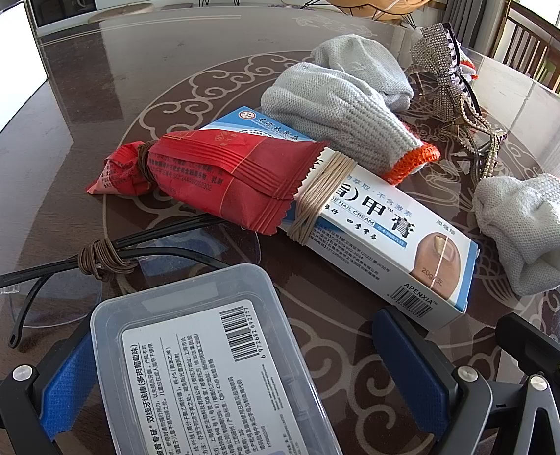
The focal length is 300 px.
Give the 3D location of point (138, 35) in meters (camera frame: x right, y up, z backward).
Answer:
(-0.159, 0.228, -0.273)

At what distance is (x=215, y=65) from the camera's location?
0.220 metres

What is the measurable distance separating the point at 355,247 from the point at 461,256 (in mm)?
47

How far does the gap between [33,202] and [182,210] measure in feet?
0.306

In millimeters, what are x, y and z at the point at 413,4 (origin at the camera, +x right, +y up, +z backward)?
(794, 1217, -1220)

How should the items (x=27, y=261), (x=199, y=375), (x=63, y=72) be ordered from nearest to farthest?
(x=199, y=375) → (x=27, y=261) → (x=63, y=72)

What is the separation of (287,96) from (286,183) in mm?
77

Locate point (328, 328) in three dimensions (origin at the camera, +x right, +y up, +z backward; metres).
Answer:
(0.019, -0.038, -0.108)

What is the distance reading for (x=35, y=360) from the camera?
8.3cm

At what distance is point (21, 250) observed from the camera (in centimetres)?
10.9

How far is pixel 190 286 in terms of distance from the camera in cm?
8.0

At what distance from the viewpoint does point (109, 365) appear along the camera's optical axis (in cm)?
6.4

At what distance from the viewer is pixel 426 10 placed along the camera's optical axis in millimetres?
1724

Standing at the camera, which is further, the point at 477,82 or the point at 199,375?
the point at 477,82

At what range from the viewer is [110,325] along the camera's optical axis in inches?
2.76

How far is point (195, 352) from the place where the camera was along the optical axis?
0.070 m

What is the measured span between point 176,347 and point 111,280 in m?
0.058

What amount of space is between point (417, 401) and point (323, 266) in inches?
2.62

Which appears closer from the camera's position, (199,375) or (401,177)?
(199,375)

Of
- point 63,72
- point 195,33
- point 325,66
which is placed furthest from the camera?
point 195,33

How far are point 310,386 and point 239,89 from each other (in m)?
0.192

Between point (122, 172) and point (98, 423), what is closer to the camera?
point (98, 423)

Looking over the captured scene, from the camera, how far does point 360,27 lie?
0.328 metres
